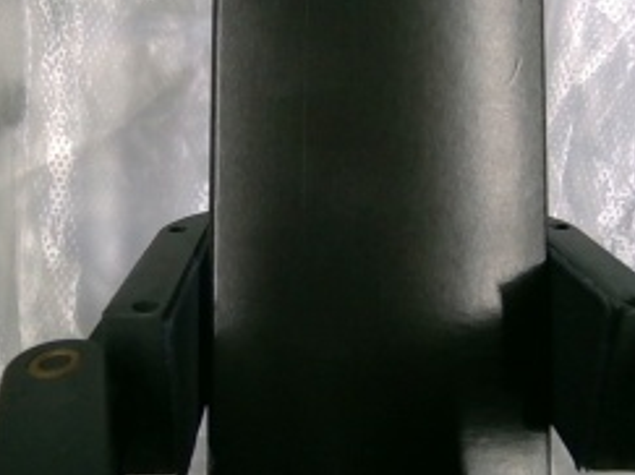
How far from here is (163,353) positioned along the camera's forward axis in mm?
68

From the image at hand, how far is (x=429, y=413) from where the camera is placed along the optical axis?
8.0 cm

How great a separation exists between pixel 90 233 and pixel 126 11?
0.162ft

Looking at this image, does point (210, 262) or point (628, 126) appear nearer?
point (210, 262)

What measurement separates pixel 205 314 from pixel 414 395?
0.104ft

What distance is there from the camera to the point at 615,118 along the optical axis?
119mm

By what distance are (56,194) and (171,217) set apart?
0.024m

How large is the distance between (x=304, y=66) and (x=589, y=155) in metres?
0.072

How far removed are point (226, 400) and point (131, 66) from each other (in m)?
0.079

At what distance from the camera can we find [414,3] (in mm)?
81

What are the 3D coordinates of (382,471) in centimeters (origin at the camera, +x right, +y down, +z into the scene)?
(0.9, 3.2, 8.0)

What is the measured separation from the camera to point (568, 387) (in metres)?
0.077

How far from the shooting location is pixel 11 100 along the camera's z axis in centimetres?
11.1

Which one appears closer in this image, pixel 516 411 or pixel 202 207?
pixel 516 411

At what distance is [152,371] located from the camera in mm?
68

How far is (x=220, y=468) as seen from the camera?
8.0 cm

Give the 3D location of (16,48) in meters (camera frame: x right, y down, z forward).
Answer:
(-0.059, -0.037, 0.110)

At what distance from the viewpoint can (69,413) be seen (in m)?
0.056

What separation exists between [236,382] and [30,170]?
0.221ft

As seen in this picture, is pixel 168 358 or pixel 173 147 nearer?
pixel 168 358

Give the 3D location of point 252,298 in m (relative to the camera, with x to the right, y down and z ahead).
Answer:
(-0.009, 0.009, 0.080)
